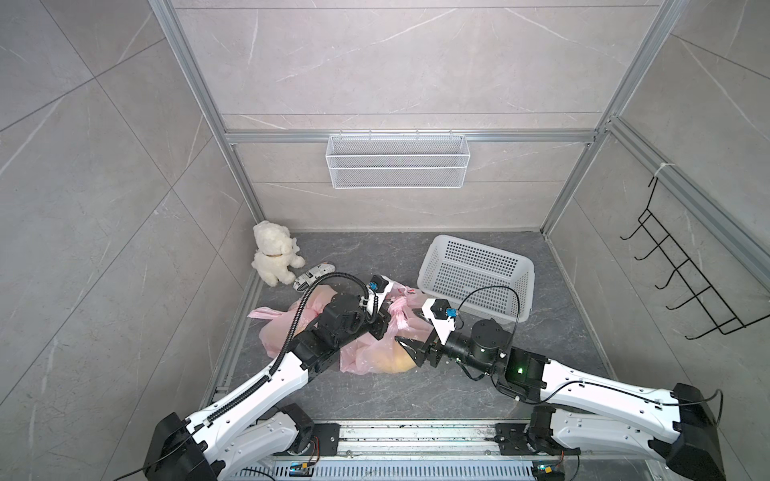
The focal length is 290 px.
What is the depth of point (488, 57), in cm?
78.4
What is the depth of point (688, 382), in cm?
67.9
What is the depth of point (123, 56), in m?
0.608
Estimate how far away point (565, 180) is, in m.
1.083
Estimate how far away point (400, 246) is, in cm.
118.2
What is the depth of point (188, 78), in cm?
79.4
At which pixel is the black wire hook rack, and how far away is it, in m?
(726, 320), 0.590 m
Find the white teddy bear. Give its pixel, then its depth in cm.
(275, 258), 99.7 cm
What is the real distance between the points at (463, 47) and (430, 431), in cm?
100.7
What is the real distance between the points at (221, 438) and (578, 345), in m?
0.979
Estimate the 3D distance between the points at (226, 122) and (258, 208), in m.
0.329
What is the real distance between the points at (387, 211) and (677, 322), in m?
0.928
